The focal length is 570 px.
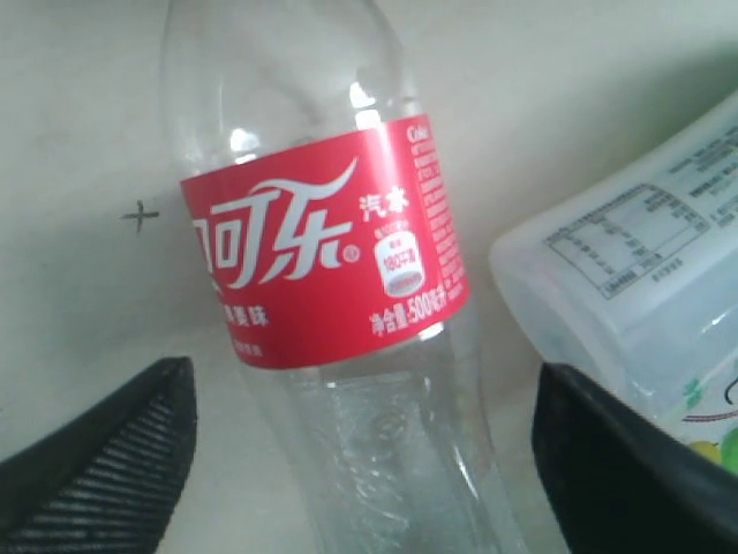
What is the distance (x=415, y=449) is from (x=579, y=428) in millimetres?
102

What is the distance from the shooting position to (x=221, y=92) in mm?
169

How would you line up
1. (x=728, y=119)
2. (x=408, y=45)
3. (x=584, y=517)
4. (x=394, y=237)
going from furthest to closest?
1. (x=408, y=45)
2. (x=728, y=119)
3. (x=394, y=237)
4. (x=584, y=517)

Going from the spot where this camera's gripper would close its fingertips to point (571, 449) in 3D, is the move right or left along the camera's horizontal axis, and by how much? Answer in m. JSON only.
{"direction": "right", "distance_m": 0.035}

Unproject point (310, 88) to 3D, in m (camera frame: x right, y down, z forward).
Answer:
(-0.017, -0.049, 0.172)

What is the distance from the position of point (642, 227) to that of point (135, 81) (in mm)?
143

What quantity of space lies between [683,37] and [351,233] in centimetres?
14.4

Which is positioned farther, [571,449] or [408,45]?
[408,45]

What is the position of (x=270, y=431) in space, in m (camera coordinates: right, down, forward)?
(-0.031, 0.058, 0.184)

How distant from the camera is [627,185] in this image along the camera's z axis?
0.151 metres

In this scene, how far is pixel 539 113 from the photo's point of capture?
0.184 meters

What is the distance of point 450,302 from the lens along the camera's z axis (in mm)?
128

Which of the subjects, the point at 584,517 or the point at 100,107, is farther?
the point at 100,107

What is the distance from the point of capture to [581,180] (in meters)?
0.189

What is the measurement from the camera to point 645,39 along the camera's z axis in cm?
18.6

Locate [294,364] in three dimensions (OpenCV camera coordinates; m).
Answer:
(-0.016, 0.024, 0.122)

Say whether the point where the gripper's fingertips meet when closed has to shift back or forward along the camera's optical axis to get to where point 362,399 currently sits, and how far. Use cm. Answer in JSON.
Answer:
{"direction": "forward", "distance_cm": 6.4}

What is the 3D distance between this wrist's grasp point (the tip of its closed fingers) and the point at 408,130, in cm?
5.8

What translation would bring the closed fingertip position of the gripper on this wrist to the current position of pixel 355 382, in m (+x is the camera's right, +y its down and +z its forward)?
(-0.005, 0.010, 0.063)

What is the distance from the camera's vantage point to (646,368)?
0.132m

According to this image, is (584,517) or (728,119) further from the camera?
(728,119)

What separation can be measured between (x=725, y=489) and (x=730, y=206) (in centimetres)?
8.8

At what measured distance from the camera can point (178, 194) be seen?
0.170 m

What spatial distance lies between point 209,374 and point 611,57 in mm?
164

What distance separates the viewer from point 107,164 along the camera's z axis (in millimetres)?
166

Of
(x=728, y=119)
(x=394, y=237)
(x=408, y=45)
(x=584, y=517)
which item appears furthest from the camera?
(x=408, y=45)

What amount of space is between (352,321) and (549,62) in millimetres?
116
